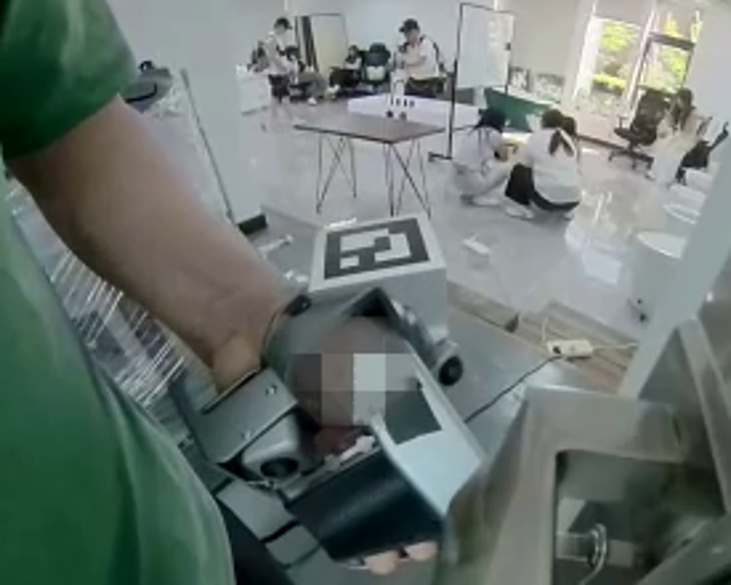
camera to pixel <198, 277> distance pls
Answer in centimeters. Depth: 26.5 centimeters.
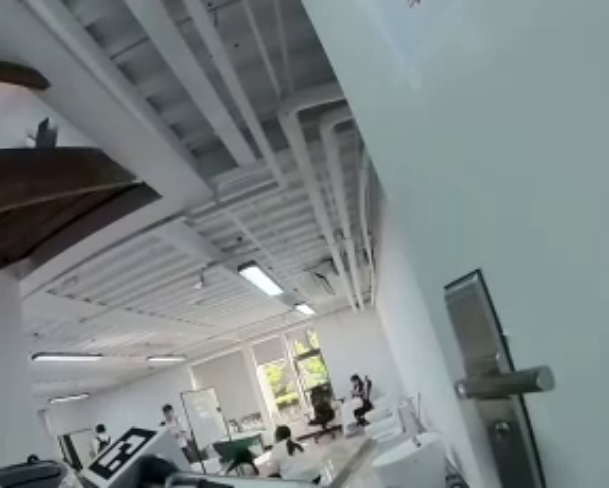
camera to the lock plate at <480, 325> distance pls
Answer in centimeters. Depth: 31.5 centimeters.
